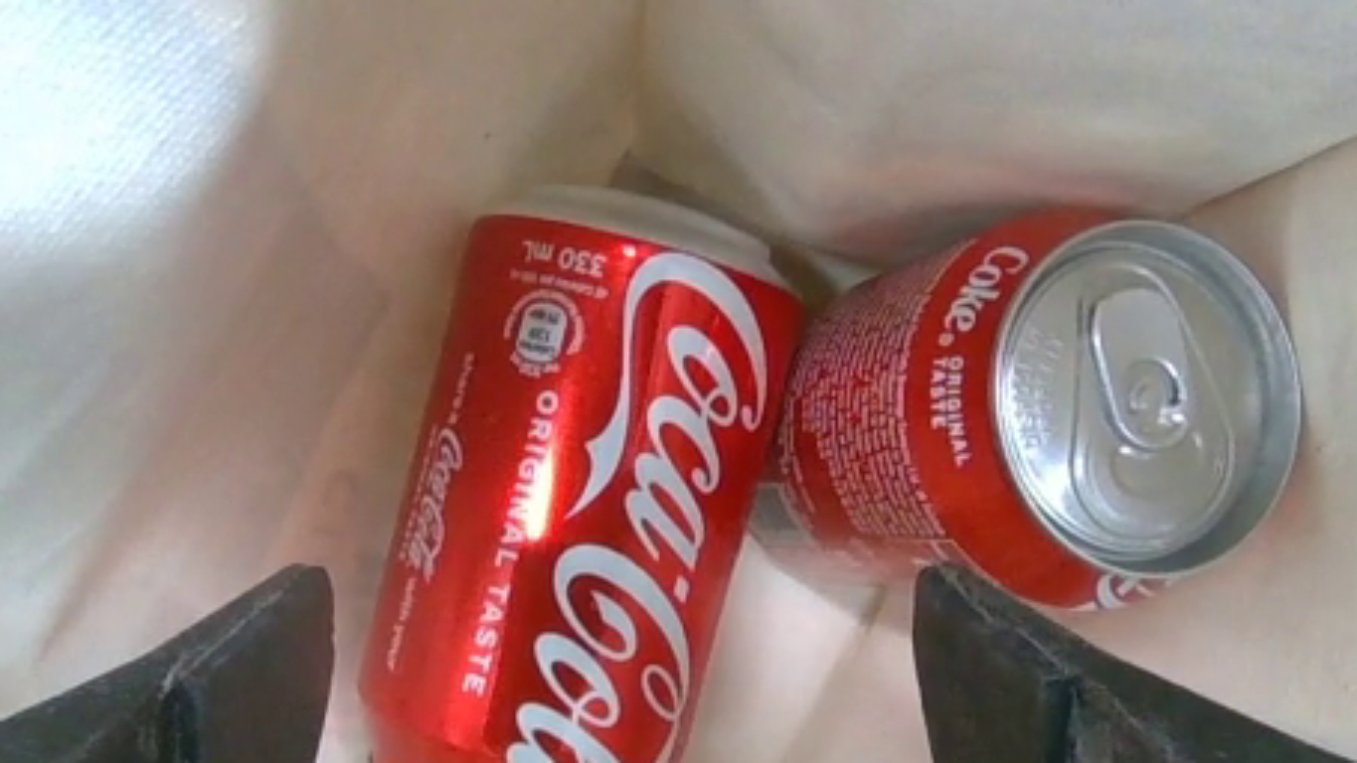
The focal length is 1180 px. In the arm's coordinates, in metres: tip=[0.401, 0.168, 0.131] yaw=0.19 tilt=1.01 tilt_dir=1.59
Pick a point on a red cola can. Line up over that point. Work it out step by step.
Red cola can: pixel (583, 523)
Going straight down, the gripper lands at: (542, 585)
Offset right in the image ≈ 0.006 m
Offset up in the image ≈ 0.011 m
Image right, in the arm's axes = (cos(yaw), sin(yaw)) = (cos(0.19), sin(0.19)) = (0.982, 0.189)
Image up, in the arm's axes = (-sin(yaw), cos(yaw)) = (-0.189, 0.982)
Move = offset right · image right + offset up · image up = 0.006 · (0.982, 0.189) + 0.011 · (-0.189, 0.982) = (0.004, 0.012) m
New position = tip + move = (0.401, 0.168) + (0.004, 0.012) = (0.405, 0.180) m
Distance to move = √(0.004² + 0.012²) = 0.013 m
Lined up to begin with (within 0.02 m)? 0.013 < 0.02, so yes
